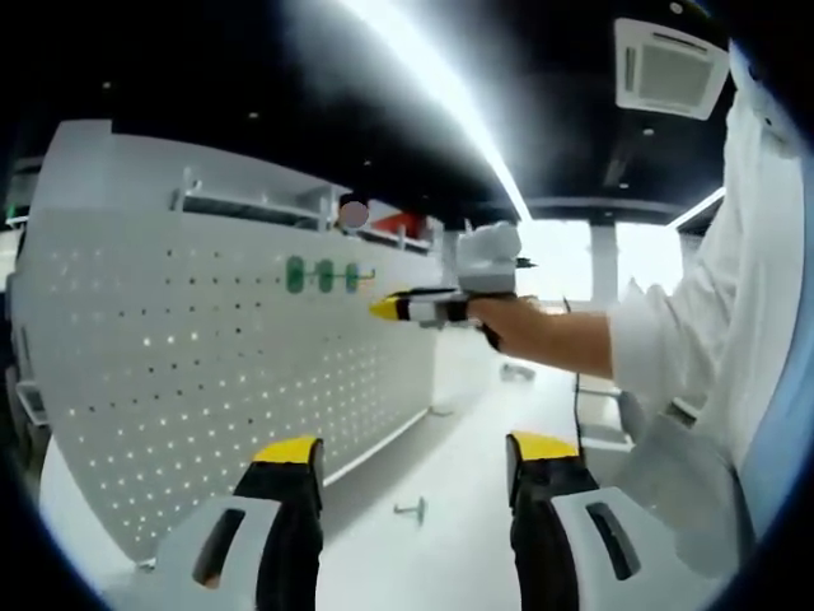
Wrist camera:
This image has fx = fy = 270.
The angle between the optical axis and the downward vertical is 86 deg.
